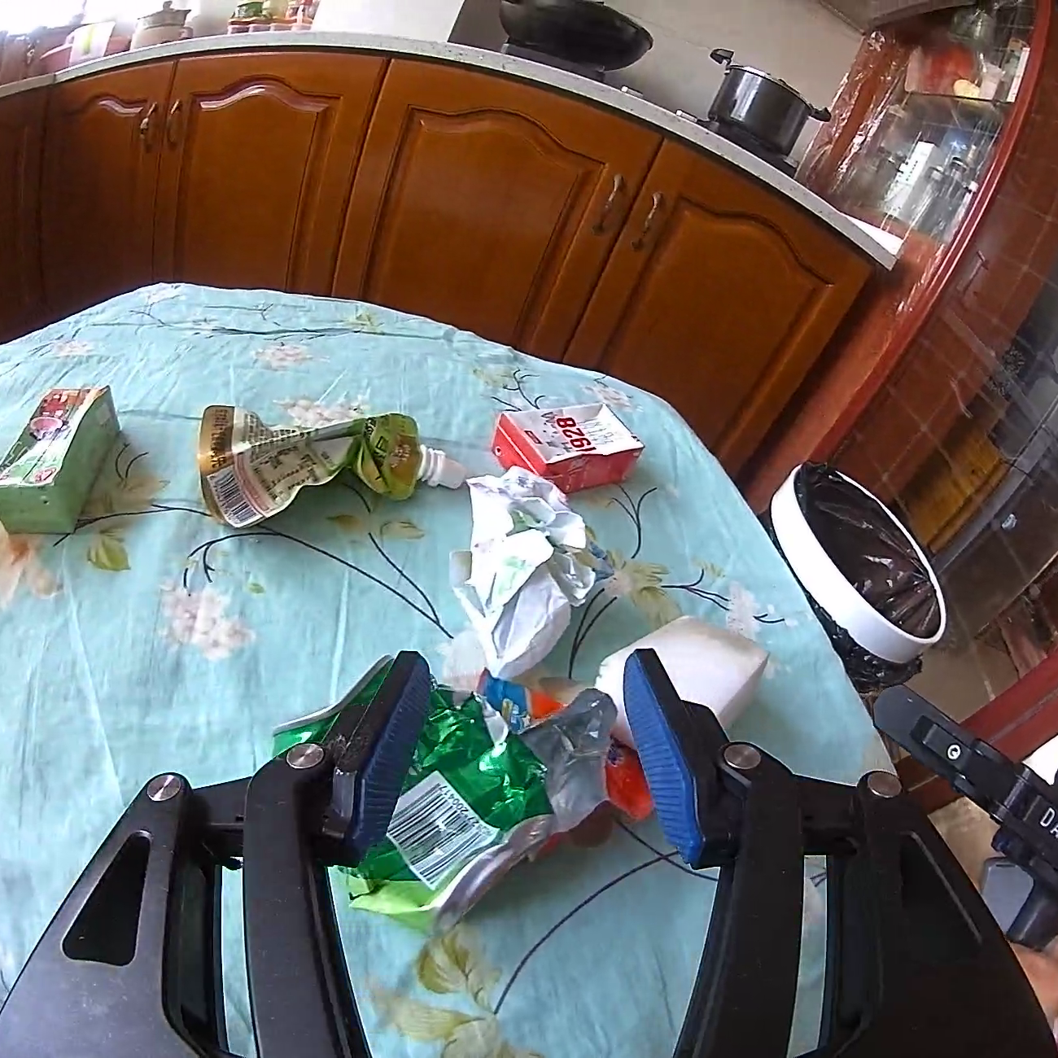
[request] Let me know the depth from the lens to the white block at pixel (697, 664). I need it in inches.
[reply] 7.5
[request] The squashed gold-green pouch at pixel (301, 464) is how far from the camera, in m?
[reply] 0.219
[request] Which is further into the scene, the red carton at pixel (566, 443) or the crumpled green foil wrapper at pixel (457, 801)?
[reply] red carton
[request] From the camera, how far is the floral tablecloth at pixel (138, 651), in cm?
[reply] 15.2
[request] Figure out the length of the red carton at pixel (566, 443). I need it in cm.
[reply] 9.4
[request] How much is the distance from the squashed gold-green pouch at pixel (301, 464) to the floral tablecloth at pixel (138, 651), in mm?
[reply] 114
